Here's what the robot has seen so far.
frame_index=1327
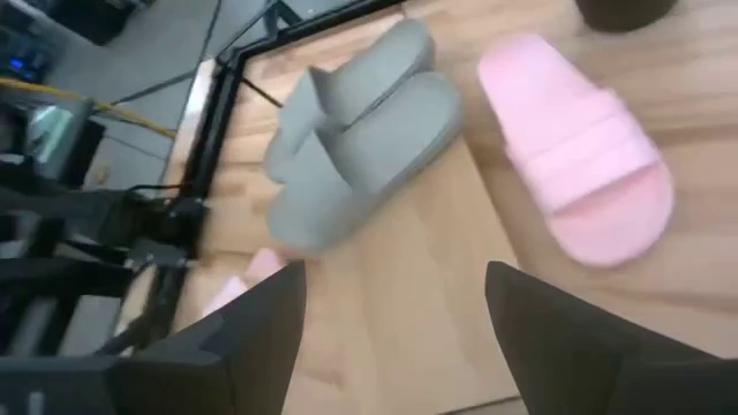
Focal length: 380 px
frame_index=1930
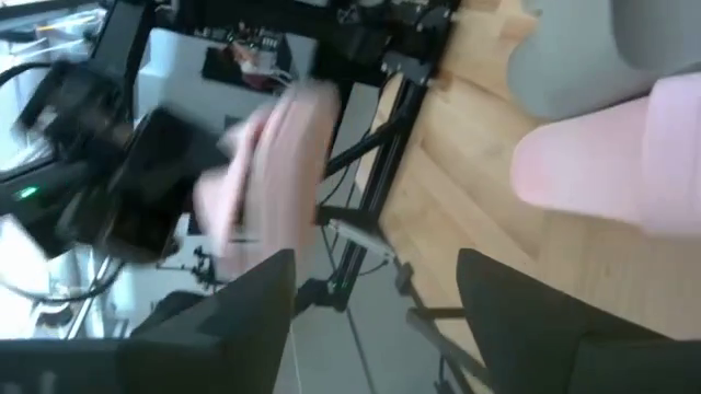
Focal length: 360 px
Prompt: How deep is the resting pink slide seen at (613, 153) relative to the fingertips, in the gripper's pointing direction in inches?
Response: Roughly 5.9 inches.

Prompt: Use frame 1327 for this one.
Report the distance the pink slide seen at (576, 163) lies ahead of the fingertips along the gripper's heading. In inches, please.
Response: Roughly 7.9 inches.

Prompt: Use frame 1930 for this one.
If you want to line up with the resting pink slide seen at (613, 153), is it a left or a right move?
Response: Right.

